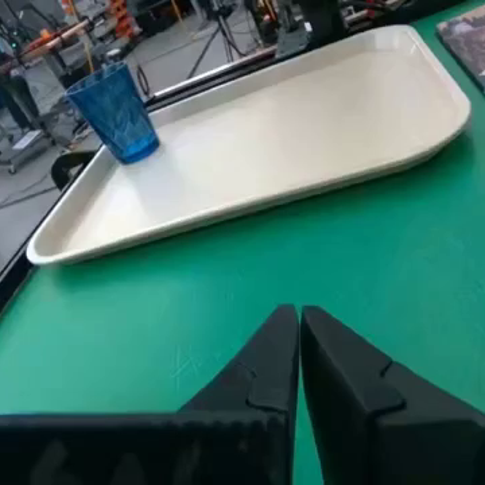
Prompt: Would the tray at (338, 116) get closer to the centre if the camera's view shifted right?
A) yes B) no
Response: A)

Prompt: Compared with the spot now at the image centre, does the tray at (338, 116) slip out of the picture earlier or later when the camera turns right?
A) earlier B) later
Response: B)

